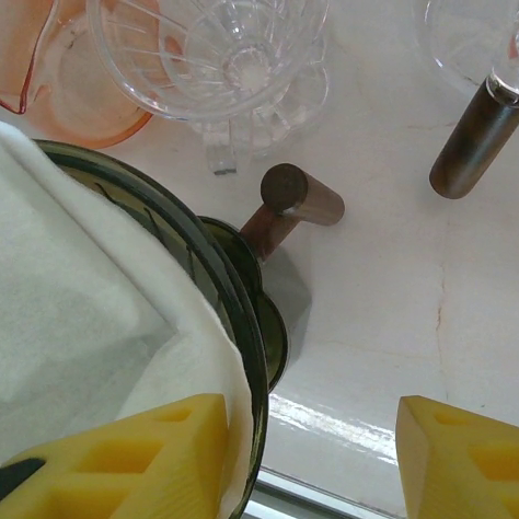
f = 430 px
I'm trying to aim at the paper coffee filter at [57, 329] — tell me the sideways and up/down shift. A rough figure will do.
Jog 63mm to the left and 10mm up.
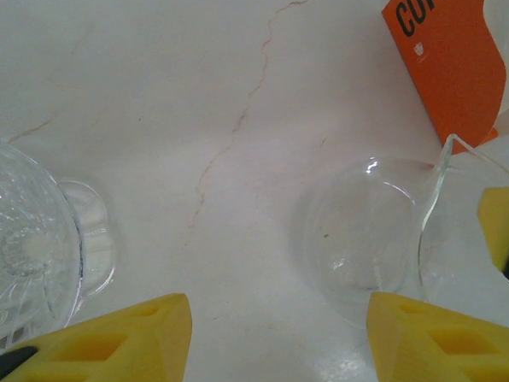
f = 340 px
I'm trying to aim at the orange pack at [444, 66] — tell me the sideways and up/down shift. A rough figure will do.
Jog 110mm to the right and 47mm up.
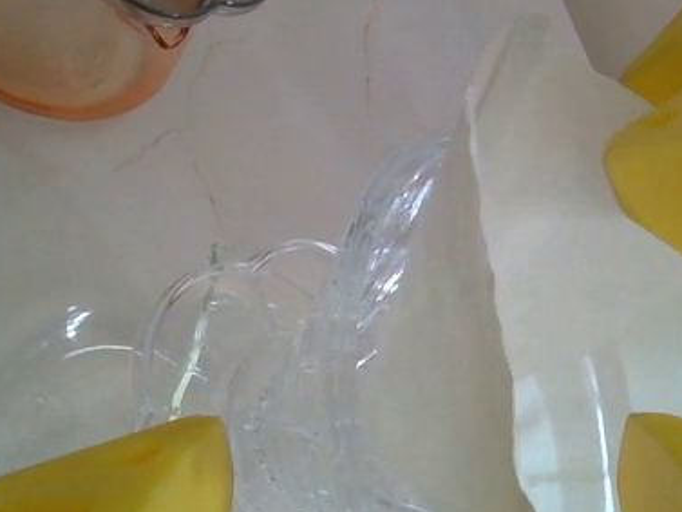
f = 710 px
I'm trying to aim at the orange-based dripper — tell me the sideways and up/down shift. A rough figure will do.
Jog 152mm to the left and 9mm up.
